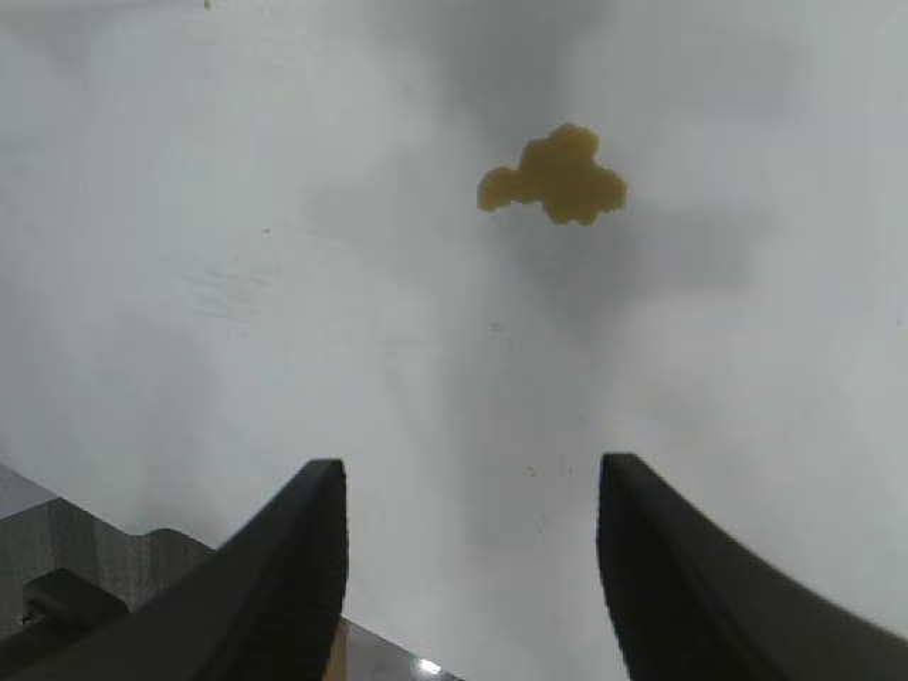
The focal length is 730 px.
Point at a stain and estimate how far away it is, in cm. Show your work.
Pixel: (559, 176)
Edge pixels: (526, 145), (566, 222)
Span in pixels = sqrt((566 - 526)^2 + (222 - 145)^2) = 87 px
Real span ≈ 3.7 cm
Distance = focal length * real span / span in pixels = 730 * 3.7 / 87 = 31.0 cm
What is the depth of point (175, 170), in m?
0.413
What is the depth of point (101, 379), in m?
0.467
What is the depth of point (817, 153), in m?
0.253
